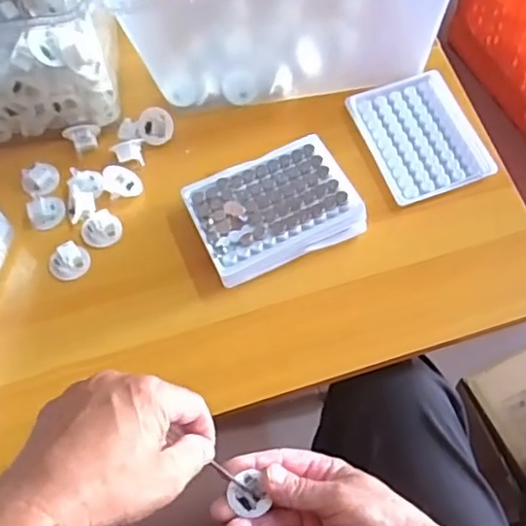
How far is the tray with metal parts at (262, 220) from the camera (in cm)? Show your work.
Opposite edges: (202, 241), (349, 180)
Actual size ≈ 13.6 cm
Apparent size = √((349 − 202)² + (241 − 180)²) = 159 px
Focal length ≈ 620 px
Distance = focal length × actual size ÷ apparent size = 620 × 13.6 ÷ 159 = 53.0 cm
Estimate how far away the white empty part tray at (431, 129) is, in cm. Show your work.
Opposite edges: (394, 82), (450, 191)
Actual size ≈ 11.6 cm
Apparent size = √((450 − 394)² + (191 − 82)²) = 123 px
Distance = focal length × actual size ÷ apparent size = 620 × 11.6 ÷ 123 = 58.5 cm
